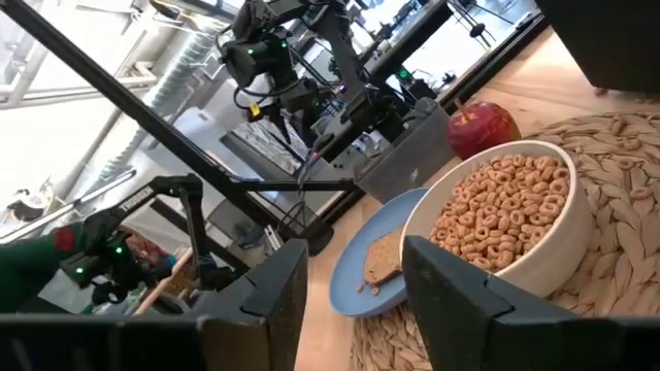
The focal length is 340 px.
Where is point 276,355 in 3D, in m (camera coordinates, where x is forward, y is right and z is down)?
(0.067, -0.010, 0.033)

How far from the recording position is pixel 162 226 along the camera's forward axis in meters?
3.961

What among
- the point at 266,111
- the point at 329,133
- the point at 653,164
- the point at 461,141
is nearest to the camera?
the point at 653,164

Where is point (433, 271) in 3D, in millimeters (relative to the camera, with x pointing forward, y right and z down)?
(84, 27, 21)

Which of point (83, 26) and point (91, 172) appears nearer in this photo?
point (83, 26)

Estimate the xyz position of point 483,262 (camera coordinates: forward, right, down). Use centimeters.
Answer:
(23.9, 11.2, 5.3)

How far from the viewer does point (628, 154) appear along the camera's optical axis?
0.289 meters

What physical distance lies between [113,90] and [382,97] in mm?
574

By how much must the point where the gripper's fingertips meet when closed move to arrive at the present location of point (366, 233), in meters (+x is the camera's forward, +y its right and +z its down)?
(0.405, 0.050, 0.049)

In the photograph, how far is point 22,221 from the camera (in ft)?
11.801

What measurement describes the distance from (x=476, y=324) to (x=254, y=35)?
2.050 ft

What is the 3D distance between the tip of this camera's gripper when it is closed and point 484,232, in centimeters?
18.8

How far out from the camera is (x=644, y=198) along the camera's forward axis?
0.251m

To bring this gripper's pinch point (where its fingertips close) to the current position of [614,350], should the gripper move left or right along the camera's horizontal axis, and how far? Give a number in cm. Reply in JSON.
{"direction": "right", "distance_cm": 2.3}

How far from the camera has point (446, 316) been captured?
0.261ft

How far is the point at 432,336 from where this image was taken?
87 millimetres

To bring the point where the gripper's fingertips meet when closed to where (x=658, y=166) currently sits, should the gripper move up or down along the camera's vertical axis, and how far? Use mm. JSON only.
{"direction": "up", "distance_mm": 36}

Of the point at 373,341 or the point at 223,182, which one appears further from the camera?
the point at 223,182

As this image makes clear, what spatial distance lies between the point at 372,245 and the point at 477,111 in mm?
227

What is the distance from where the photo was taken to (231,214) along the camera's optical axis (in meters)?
4.581

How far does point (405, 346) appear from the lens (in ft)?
1.078

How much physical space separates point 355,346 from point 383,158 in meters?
0.335

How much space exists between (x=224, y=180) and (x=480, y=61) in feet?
2.108

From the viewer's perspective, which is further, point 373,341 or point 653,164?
point 373,341

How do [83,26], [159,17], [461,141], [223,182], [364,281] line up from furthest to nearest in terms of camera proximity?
[159,17] → [83,26] → [223,182] → [364,281] → [461,141]

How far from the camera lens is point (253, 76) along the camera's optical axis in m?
0.569

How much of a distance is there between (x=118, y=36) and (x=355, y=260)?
4307 millimetres
